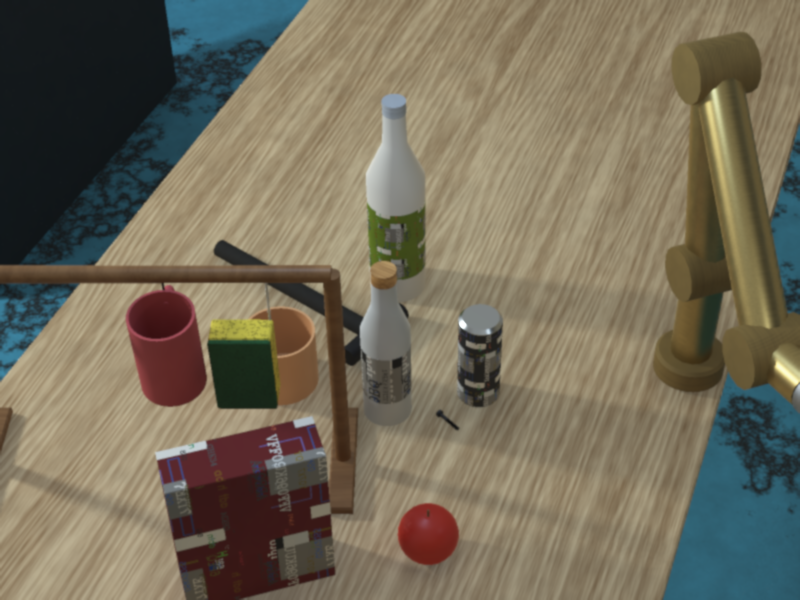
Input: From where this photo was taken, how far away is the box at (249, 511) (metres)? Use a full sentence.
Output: Along the camera's viewing axis, the box at (249, 511) is 1.44 m out.
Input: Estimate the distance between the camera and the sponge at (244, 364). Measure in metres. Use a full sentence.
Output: The camera sees the sponge at (244, 364) at a depth of 1.51 m.
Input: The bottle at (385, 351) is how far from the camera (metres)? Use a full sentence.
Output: The distance from the camera to the bottle at (385, 351) is 1.63 m.
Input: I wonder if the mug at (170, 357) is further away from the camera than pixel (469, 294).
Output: No.
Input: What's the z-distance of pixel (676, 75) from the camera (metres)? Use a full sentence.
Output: Looking through the camera, pixel (676, 75) is about 1.54 m away.
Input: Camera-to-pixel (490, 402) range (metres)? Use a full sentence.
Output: Looking through the camera, pixel (490, 402) is about 1.73 m away.
